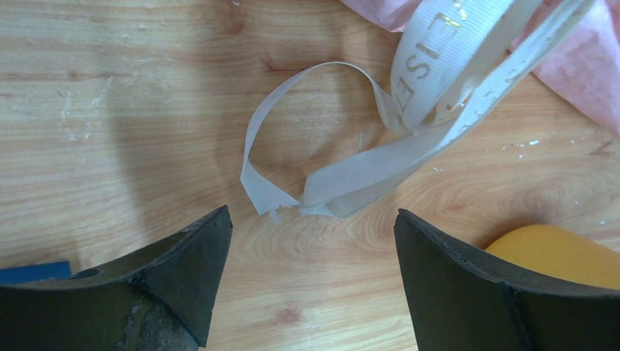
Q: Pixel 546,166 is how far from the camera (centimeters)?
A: 22.4 cm
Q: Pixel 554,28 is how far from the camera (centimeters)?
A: 11.8 cm
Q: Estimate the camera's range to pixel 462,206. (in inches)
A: 8.2 in
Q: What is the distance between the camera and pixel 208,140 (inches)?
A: 5.7 in
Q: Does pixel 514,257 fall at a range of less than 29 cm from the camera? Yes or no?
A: yes
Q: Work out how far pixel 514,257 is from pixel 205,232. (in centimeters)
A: 19.0 cm
